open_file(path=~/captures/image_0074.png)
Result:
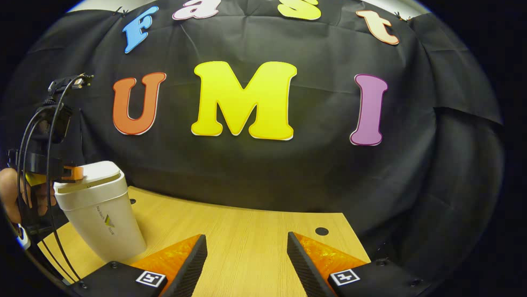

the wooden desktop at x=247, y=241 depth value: 495 mm
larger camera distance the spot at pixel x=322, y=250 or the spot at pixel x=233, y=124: The spot at pixel x=233, y=124
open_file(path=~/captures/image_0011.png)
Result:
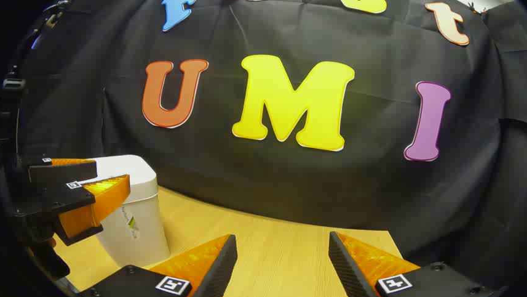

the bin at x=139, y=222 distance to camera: 347 mm
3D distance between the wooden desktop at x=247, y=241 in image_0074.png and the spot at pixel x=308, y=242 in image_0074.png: 465 mm
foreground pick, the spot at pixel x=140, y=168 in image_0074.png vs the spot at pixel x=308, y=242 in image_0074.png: The spot at pixel x=308, y=242 in image_0074.png
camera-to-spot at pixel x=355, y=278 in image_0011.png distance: 75 mm
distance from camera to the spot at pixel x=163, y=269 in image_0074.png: 67 mm
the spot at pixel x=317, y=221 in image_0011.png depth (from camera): 694 mm
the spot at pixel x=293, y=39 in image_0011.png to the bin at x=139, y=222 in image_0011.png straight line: 738 mm
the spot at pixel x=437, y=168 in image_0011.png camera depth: 483 mm
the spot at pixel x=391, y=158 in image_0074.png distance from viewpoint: 568 mm
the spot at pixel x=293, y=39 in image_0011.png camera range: 559 mm
